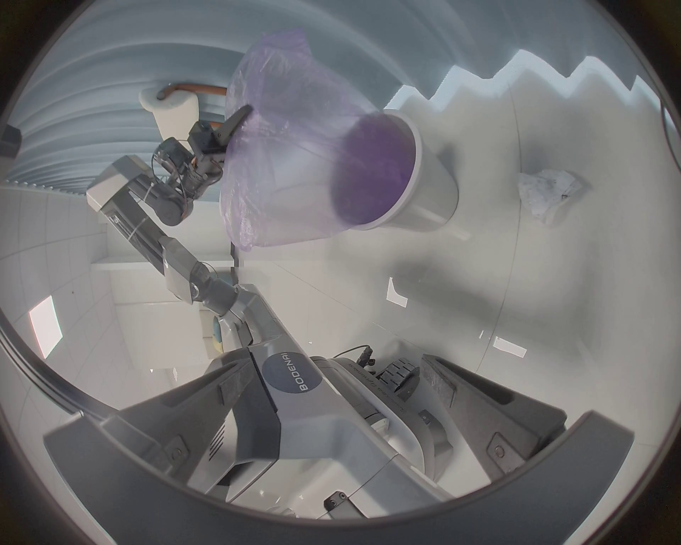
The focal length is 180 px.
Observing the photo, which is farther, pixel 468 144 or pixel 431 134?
pixel 431 134

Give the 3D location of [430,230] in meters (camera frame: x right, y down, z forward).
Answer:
(0.231, -0.109, 0.437)

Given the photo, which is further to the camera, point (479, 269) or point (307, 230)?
point (479, 269)

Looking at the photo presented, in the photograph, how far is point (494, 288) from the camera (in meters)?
0.325

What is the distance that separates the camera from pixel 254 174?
0.228m

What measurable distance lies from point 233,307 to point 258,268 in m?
1.634

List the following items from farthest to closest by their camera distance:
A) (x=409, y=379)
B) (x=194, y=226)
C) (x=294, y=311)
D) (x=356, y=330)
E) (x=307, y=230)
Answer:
1. (x=194, y=226)
2. (x=294, y=311)
3. (x=356, y=330)
4. (x=409, y=379)
5. (x=307, y=230)

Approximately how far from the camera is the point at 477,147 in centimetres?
31.8

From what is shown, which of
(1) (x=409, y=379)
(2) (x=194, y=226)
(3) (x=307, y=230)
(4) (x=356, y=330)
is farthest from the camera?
(2) (x=194, y=226)

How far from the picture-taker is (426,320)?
46.2 cm

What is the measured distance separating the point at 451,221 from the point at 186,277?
0.637 m

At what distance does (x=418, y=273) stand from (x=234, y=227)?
0.445 m

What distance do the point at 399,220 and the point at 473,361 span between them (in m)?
0.370

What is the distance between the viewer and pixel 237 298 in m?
0.441

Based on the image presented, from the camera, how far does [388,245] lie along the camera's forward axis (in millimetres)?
560

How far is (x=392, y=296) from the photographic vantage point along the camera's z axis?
1.808 feet

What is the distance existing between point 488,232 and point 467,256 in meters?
0.072

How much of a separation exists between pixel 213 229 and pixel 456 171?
4.163m

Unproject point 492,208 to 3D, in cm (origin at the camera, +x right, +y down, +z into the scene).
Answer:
(33.1, -14.2, 31.8)

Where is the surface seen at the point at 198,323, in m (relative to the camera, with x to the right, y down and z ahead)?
(-3.174, 1.119, 3.409)

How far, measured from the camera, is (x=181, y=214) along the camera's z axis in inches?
11.54

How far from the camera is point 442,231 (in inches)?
16.49

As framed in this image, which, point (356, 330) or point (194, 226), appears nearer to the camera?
point (356, 330)
